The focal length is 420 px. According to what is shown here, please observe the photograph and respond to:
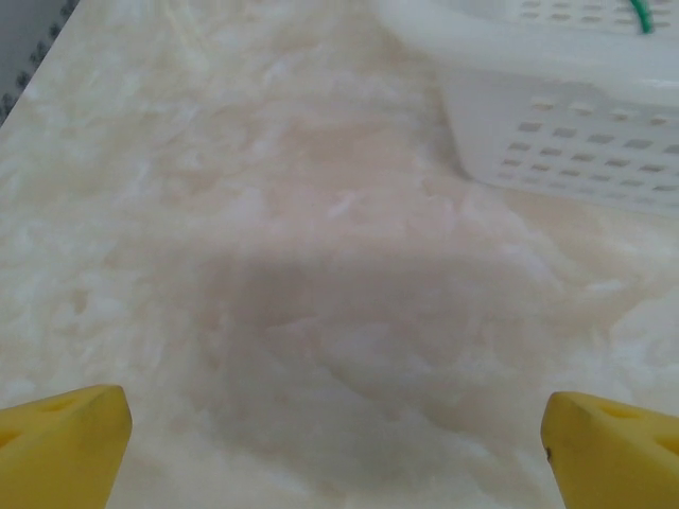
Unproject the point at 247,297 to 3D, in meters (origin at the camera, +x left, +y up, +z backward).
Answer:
(0.038, -0.018, -0.190)

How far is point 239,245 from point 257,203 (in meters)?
0.025

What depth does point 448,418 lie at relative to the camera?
157mm

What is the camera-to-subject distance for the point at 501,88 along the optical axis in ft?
0.404

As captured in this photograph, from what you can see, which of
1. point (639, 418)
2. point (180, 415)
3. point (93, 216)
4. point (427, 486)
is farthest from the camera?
point (93, 216)

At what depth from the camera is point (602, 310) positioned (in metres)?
0.166

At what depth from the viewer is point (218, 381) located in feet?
0.574

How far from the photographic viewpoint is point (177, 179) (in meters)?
0.225

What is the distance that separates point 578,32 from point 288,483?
16.6cm

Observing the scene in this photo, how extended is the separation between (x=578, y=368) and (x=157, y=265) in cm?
18.9

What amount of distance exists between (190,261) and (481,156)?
5.51 inches

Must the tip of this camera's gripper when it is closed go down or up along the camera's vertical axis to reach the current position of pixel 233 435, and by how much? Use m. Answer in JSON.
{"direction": "down", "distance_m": 0.036}

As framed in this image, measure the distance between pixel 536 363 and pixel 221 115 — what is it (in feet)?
0.674

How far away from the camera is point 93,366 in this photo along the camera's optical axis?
0.185 metres

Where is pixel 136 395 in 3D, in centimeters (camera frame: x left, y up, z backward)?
(8.4, -5.9, -17.7)

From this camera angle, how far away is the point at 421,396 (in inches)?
6.36

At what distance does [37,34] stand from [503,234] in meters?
0.374

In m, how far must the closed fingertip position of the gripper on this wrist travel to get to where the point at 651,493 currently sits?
0.057

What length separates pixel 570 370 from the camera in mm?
158

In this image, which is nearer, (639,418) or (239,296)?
(639,418)

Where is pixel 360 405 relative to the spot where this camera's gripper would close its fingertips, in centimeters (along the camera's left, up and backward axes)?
(-1.0, -2.4, -6.9)

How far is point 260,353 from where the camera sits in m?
0.178

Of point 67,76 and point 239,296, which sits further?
point 67,76

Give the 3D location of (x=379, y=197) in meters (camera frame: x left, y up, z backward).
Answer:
(-0.023, 0.029, -0.203)

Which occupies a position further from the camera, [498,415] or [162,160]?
[162,160]

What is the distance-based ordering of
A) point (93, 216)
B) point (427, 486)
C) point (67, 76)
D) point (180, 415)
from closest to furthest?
point (427, 486), point (180, 415), point (93, 216), point (67, 76)

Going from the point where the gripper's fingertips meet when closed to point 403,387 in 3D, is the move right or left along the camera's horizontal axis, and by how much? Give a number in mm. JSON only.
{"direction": "right", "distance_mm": 27}
